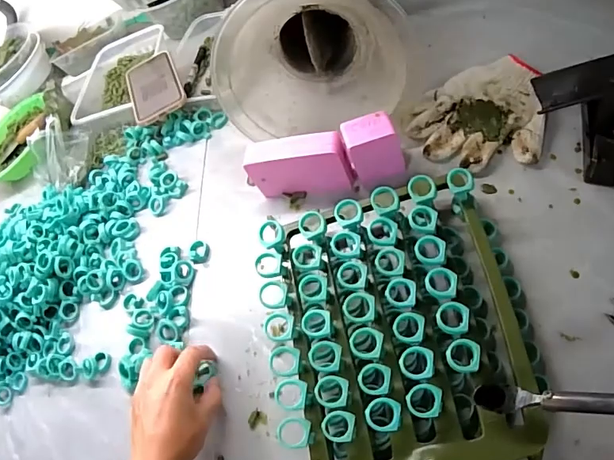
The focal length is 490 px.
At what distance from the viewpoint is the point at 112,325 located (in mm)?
578

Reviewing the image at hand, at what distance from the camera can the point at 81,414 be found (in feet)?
1.720

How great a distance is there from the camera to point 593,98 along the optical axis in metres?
0.455

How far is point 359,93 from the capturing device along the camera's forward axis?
0.580 metres

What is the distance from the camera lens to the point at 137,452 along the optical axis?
0.367 meters

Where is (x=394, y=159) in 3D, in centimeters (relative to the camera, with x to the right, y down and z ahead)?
(9.4, -7.9, 52.4)

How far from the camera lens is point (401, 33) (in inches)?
19.00

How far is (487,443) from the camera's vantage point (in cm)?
33.8

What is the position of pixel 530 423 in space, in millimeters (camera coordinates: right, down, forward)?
(181, 145, 337)

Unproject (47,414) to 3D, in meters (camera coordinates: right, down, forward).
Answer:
(-0.344, 0.229, 0.541)

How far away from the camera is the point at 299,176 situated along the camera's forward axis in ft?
1.915

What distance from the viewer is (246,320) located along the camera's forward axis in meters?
0.519
